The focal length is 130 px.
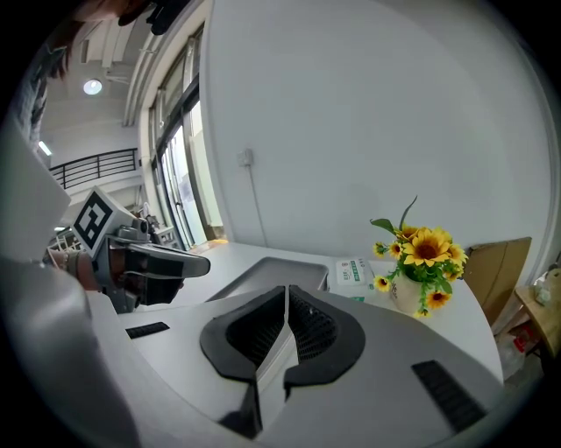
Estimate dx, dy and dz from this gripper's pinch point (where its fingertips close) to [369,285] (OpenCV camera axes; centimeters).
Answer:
(18.2, 7.9, 12.8)

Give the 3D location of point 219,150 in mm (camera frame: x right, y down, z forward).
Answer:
(-434, -476, 752)

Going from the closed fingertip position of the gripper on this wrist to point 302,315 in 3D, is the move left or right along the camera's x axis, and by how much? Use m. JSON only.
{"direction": "right", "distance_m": 0.019}

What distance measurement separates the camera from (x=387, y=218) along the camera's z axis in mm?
441

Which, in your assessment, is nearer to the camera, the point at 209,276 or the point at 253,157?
the point at 209,276

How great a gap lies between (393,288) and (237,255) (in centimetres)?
62.6

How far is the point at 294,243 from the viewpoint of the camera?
69.4cm

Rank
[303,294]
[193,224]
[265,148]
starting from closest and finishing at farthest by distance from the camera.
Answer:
[303,294] < [265,148] < [193,224]

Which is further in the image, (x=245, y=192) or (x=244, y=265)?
(x=245, y=192)

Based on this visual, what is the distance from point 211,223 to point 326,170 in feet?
5.527

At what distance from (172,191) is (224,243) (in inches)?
88.53

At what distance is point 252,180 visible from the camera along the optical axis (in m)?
0.704

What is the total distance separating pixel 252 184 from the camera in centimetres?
71.1

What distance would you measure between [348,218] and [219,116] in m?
0.974

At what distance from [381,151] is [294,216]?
1.521 feet

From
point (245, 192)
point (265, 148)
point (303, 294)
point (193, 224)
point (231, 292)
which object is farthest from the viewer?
point (193, 224)

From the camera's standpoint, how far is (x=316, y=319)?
0.232 ft

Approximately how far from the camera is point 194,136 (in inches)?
53.40

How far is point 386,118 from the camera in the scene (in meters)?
0.333

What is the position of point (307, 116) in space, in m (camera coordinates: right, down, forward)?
(0.090, -0.444, 0.465)

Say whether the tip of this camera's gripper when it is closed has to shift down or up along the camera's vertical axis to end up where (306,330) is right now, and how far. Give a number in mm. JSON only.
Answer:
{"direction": "down", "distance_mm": 24}

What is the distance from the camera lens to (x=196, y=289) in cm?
39.8

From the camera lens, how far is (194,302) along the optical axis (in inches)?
13.03

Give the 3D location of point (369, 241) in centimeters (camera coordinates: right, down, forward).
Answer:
(35.3, 8.2, 50.3)

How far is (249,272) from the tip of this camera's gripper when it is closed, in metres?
0.362

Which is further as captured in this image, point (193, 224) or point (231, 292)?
point (193, 224)

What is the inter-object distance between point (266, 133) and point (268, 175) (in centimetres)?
21.1
